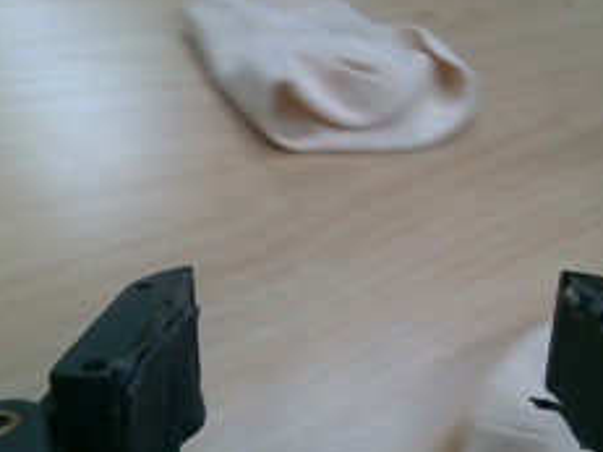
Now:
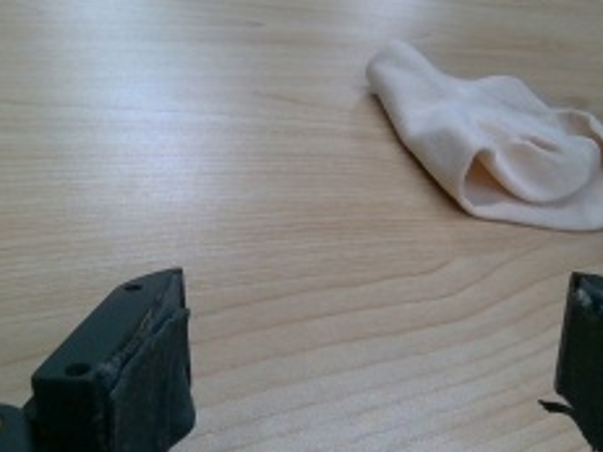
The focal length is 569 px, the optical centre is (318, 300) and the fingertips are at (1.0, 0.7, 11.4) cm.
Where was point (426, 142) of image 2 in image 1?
[235, 81]
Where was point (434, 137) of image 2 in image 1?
[240, 74]
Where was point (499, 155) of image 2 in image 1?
[311, 84]
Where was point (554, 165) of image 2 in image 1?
[373, 87]
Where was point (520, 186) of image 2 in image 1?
[338, 113]
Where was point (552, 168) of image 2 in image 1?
[370, 90]
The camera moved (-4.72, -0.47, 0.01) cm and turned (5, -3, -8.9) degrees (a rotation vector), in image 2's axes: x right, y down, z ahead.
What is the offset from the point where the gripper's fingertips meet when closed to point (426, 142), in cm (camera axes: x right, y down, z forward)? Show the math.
In image 1: (235, 81)
Lens distortion: small
With the camera's turn undone = (235, 81) rotated by (-5, 3, 8.9) degrees = (297, 130)
Shift in x = 297 − 426 = -129 px
Pixels from centre = 297 − 318 = -21 px
Depth = (focal length × move right − pixels from centre × move ahead) ÷ shift = (569 × (-4.72) − (-21) × 0.01) ÷ (-129) = (-2685.68 − (-0.21)) ÷ (-129) = -2685.47 ÷ (-129) = 20.8 cm
Right of the camera = (x − centre x) × depth ÷ focal length = (426 − 318) × 20.8 ÷ 569 = 3.9 cm
Down from the camera = (y − centre y) × depth ÷ focal length = (142 − 300) × 20.8 ÷ 569 = -5.8 cm
Offset = (right, down, depth) − fingertips = (3.9, -5.8, 20.8) − (1.0, 0.7, 11.4) = (2.9, -6.5, 9.4) cm
Between the fingers? no
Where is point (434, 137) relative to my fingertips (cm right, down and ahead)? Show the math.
In image 1: (240, 74)
Lens distortion: small
With the camera's turn undone = (240, 74) rotated by (-5, 3, 8.9) degrees = (303, 124)
Shift in x = 303 − 434 = -131 px
Pixels from centre = 303 − 318 = -15 px
Depth = (focal length × move right − pixels from centre × move ahead) ÷ shift = (569 × (-4.72) − (-15) × 0.01) ÷ (-131) = (-2685.68 − (-0.15)) ÷ (-131) = -2685.53 ÷ (-131) = 20.5 cm
Right of the camera = (x − centre x) × depth ÷ focal length = (434 − 318) × 20.5 ÷ 569 = 4.2 cm
Down from the camera = (y − centre y) × depth ÷ focal length = (137 − 300) × 20.5 ÷ 569 = -5.9 cm
Offset = (right, down, depth) − fingertips = (4.2, -5.9, 20.5) − (1.0, 0.7, 11.4) = (3.2, -6.6, 9.1) cm
Between the fingers? no
